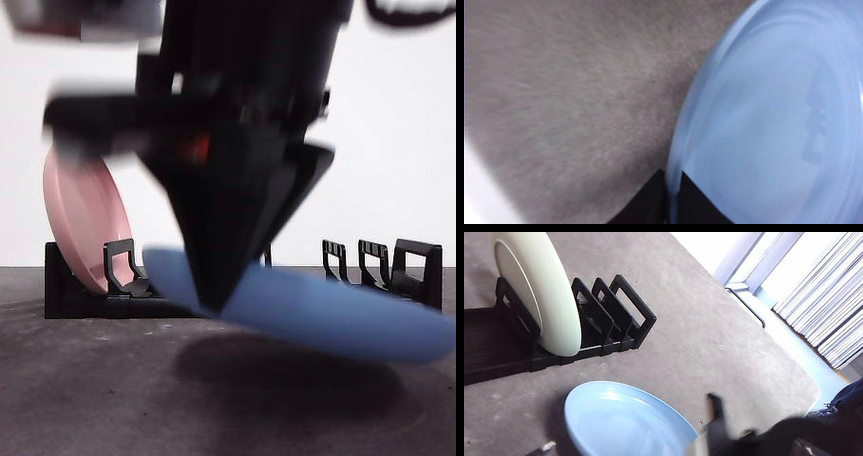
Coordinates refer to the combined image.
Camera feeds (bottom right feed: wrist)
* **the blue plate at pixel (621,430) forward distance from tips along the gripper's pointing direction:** 28.6 centimeters
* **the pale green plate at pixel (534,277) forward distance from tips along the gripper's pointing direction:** 24.7 centimeters
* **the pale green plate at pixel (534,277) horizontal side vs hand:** left
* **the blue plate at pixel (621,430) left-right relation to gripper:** left
